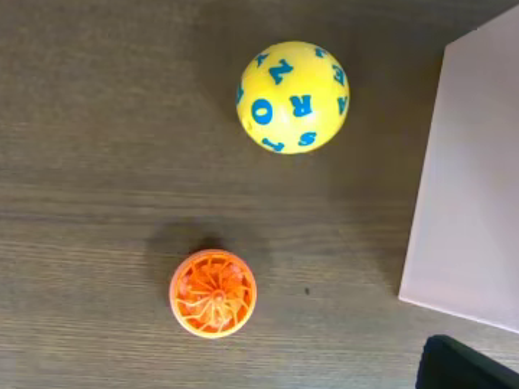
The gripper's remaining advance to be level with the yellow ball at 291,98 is 0.180 m.
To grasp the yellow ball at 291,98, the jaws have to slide right.
